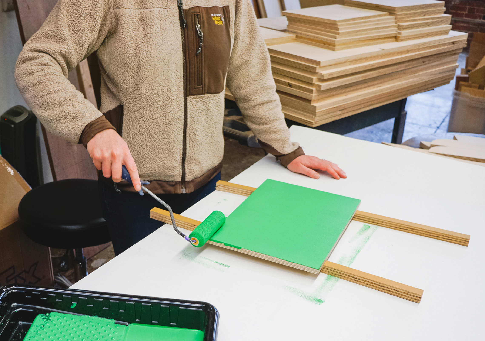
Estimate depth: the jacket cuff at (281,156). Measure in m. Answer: approx. 1.650 metres
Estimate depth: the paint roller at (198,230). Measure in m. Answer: approx. 1.260 metres
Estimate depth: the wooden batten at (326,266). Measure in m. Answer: approx. 1.227 metres
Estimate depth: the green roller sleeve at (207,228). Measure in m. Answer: approx. 1.275 metres
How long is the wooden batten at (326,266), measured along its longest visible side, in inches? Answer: approx. 22.6 inches
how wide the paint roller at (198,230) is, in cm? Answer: approx. 9.4 centimetres
